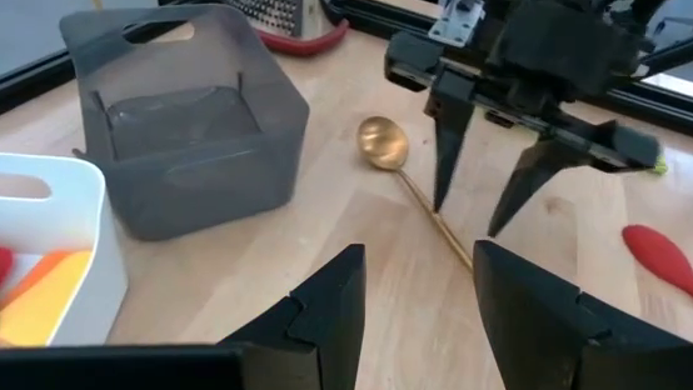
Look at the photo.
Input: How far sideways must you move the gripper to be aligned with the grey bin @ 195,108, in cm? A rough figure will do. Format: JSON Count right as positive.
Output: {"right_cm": -18}
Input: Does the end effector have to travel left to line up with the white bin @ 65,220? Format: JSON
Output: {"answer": true}
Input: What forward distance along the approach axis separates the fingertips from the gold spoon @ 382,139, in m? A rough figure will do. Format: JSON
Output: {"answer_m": 0.25}
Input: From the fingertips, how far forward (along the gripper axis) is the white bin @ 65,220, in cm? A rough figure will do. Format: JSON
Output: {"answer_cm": 11}
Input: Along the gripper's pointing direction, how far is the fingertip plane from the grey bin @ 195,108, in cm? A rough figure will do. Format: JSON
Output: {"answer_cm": 28}
